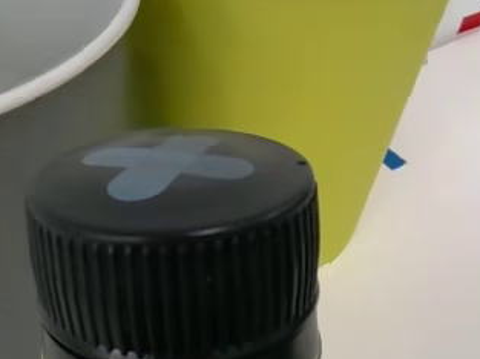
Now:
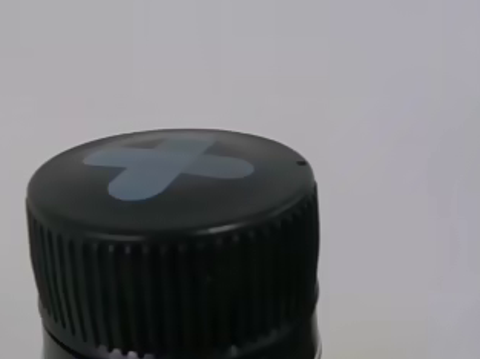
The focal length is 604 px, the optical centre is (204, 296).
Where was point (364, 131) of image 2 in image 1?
out of view
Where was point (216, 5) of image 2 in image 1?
out of view
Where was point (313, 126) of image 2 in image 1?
out of view
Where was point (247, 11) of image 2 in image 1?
out of view
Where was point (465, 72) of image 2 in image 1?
out of view
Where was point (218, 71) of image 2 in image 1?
out of view
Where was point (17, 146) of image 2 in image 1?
out of view
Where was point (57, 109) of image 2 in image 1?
out of view
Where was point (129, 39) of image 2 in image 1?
out of view
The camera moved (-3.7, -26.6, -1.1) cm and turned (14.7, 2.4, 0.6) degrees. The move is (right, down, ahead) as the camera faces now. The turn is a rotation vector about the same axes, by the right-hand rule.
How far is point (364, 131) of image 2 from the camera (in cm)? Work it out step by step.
In image 1: out of view, so can't triangulate
Depth ≈ 37.4 cm
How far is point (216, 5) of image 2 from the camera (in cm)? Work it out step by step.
In image 1: out of view, so can't triangulate
Depth ≈ 27.1 cm
